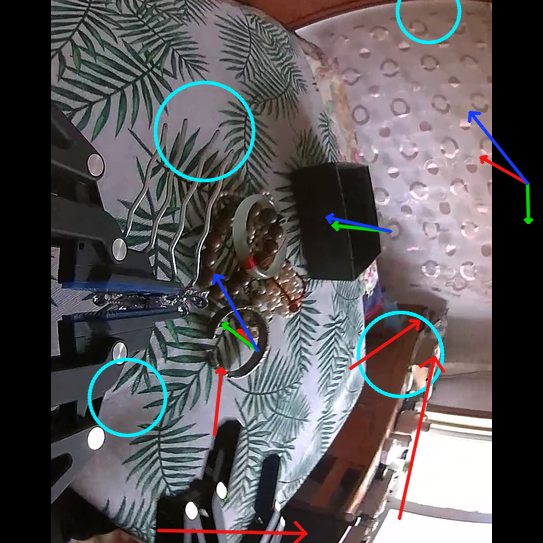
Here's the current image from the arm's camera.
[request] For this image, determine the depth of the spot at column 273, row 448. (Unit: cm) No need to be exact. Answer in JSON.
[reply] {"estimate_cm": 27}
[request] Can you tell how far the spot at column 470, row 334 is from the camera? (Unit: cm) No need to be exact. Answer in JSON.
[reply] {"estimate_cm": 189}
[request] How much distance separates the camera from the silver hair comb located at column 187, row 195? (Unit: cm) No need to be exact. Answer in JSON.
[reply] {"estimate_cm": 19}
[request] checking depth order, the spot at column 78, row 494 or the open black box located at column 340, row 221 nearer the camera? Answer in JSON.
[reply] {"estimate": "spot at column 78, row 494"}
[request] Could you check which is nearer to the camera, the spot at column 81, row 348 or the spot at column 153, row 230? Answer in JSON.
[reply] {"estimate": "spot at column 81, row 348"}
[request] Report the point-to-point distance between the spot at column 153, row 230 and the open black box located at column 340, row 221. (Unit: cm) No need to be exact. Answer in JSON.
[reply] {"estimate_cm": 18}
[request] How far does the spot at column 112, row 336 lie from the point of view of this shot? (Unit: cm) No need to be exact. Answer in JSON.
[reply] {"estimate_cm": 7}
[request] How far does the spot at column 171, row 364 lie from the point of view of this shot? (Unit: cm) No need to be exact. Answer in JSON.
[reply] {"estimate_cm": 17}
